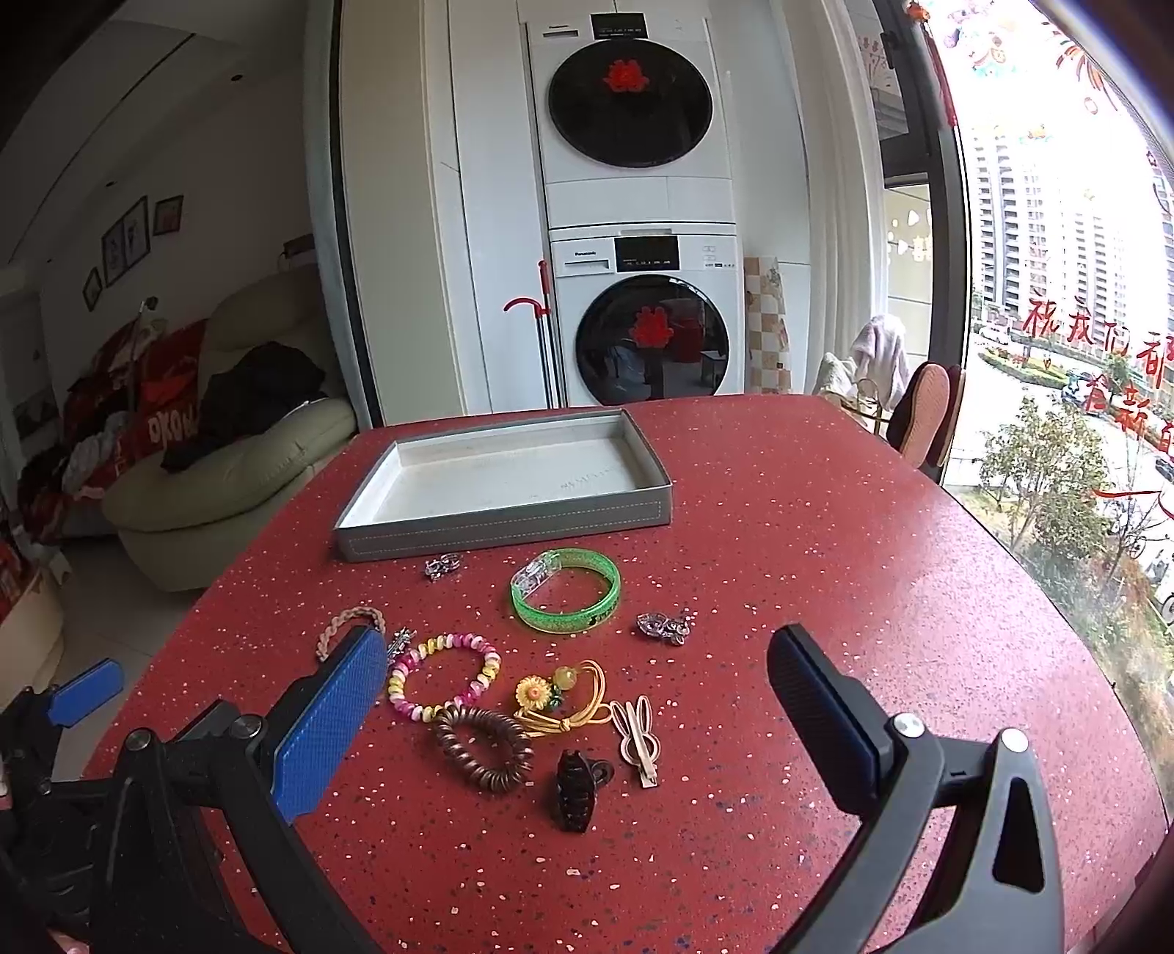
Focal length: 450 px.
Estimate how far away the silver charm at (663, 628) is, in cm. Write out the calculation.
Actual span ≈ 3.2 cm
Edges: (639, 627), (691, 630)
Span in the image = √((691 − 639)² + (630 − 627)²) = 52 px
Depth = focal length × actual span ÷ span in the image = 450 × 3.2 ÷ 52 = 27.7 cm
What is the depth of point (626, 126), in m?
1.005
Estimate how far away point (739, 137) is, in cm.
111.7
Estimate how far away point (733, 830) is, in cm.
15.3
